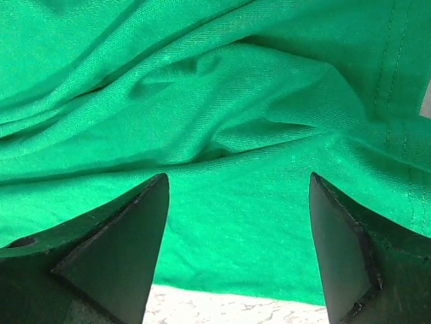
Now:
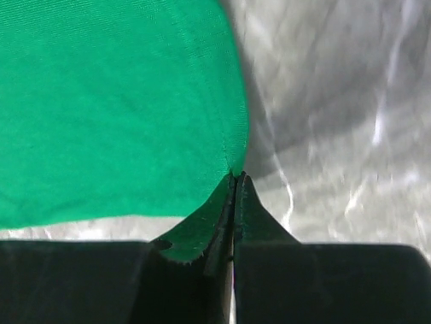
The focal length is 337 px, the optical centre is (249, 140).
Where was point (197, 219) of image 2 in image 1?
on the gripper
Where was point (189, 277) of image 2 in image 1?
on the gripper
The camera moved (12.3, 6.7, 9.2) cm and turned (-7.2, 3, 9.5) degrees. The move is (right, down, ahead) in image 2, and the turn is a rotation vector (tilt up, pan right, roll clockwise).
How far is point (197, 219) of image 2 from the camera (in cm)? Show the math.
In image 1: it moves with the camera, so can't triangulate
Estimated depth: about 9.3 cm
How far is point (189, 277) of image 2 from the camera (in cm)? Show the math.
In image 1: it moves with the camera, so can't triangulate
Estimated depth: about 4.7 cm
